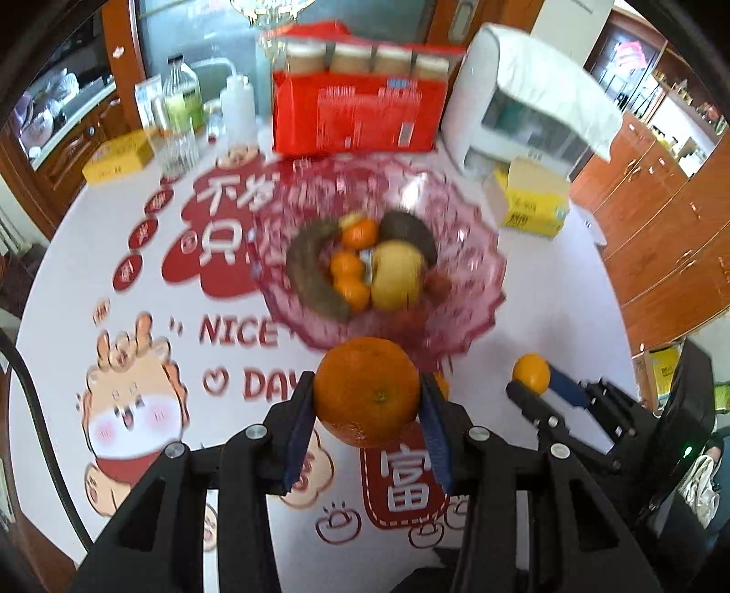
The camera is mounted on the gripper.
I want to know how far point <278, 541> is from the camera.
Maybe 0.198 meters.

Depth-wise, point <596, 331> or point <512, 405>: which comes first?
The closer one is point <512, 405>.

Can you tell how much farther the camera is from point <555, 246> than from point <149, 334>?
Just about 0.157 meters.

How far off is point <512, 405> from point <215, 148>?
roughly 0.628 meters

